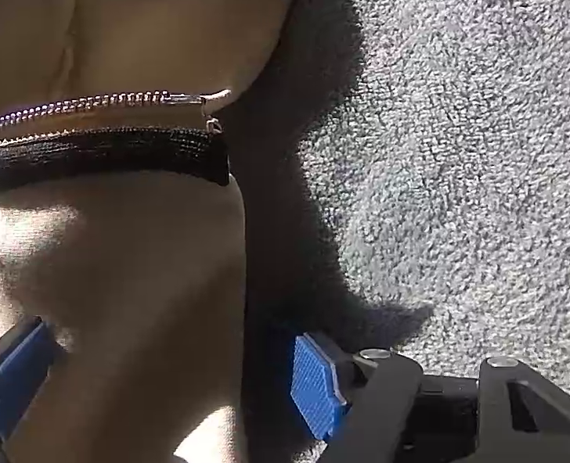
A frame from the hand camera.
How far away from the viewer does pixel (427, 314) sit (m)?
The depth is 0.134m.

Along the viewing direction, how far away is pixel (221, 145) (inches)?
Approximately 5.9in.

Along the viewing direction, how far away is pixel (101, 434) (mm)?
Approximately 141mm.

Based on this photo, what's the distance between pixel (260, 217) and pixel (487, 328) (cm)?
I get 7.3cm.

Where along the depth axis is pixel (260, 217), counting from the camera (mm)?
Its depth is about 169mm.

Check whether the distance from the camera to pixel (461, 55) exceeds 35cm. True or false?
false

